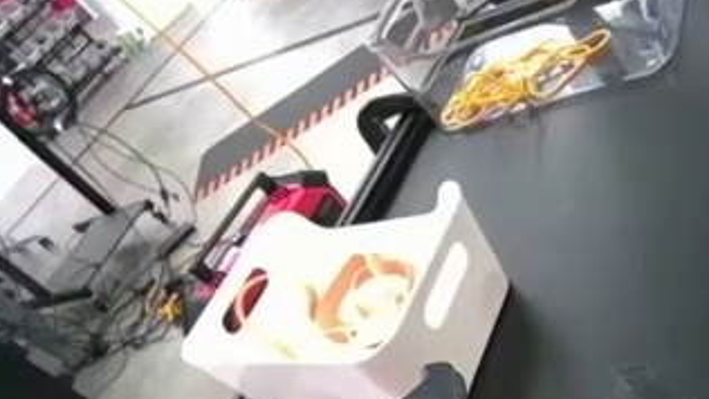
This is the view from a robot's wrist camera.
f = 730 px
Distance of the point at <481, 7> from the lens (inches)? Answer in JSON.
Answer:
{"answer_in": 32.0}
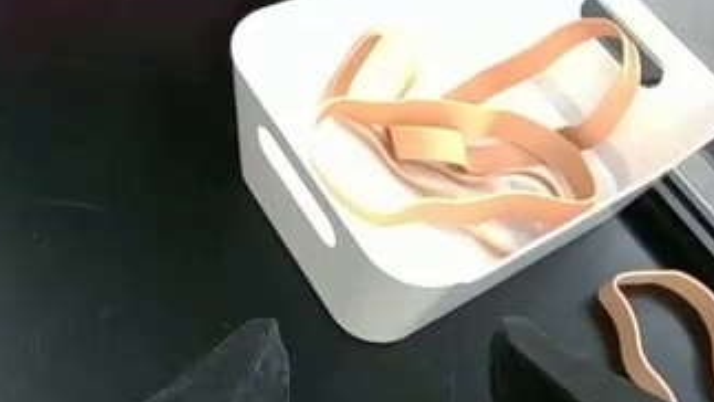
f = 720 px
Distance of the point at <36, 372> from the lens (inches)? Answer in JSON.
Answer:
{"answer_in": 11.1}
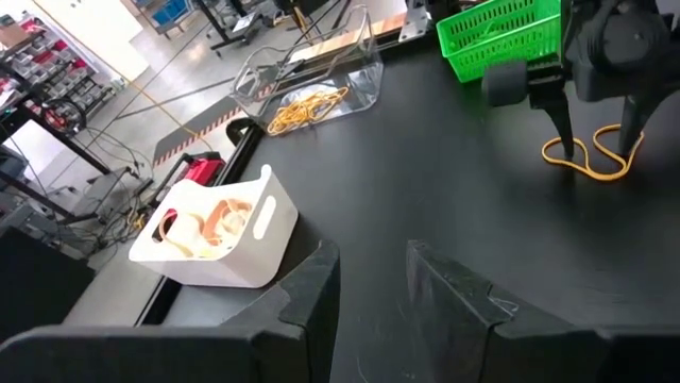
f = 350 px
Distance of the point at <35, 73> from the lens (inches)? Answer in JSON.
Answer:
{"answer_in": 175.9}
